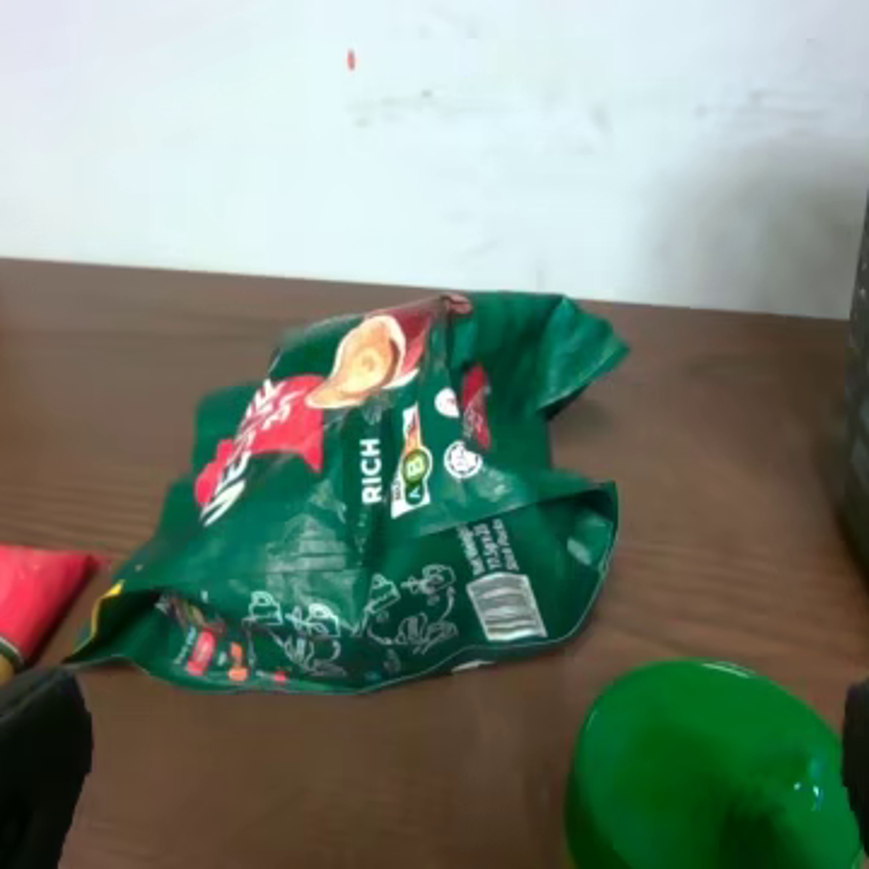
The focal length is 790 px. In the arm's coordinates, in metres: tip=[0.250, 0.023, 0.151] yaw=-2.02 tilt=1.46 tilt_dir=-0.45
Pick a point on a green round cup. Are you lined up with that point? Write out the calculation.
Green round cup: at (708, 788)
Spot straight below the gripper: below the image
Error right in the image ≈ 0.057 m
Error up in the image ≈ 0.047 m
Image right, in the arm's axes = (cos(yaw), sin(yaw)) = (cos(-2.02), sin(-2.02)) = (-0.434, -0.901)
Image up, in the arm's axes = (-sin(yaw), cos(yaw)) = (0.901, -0.434)
Move = error right × image right + error up × image up = 0.057 × (-0.434, -0.901) + 0.047 × (0.901, -0.434) = (0.018, -0.072) m
Target = tip + move = (0.250, 0.023) + (0.018, -0.072) = (0.268, -0.049) m
Length of the move = √(0.018² + (-0.072)²) = 0.074 m
Lined up (within 0.02 m)? 0.074 ≥ 0.02, so no
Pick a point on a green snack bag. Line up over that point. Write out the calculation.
Green snack bag: at (375, 553)
Spot straight below the gripper: below the image
Error right in the image ≈ -0.029 m
Error up in the image ≈ 0.146 m
Image right, in the arm's axes = (cos(yaw), sin(yaw)) = (cos(-2.02), sin(-2.02)) = (-0.434, -0.901)
Image up, in the arm's axes = (-sin(yaw), cos(yaw)) = (0.901, -0.434)
Move = error right × image right + error up × image up = -0.029 × (-0.434, -0.901) + 0.146 × (0.901, -0.434) = (0.144, -0.037) m
Target = tip + move = (0.250, 0.023) + (0.144, -0.037) = (0.394, -0.014) m
Length of the move = √(0.144² + (-0.037)²) = 0.149 m
Lined up to begin with (within 0.02 m)? 0.149 ≥ 0.02, so no
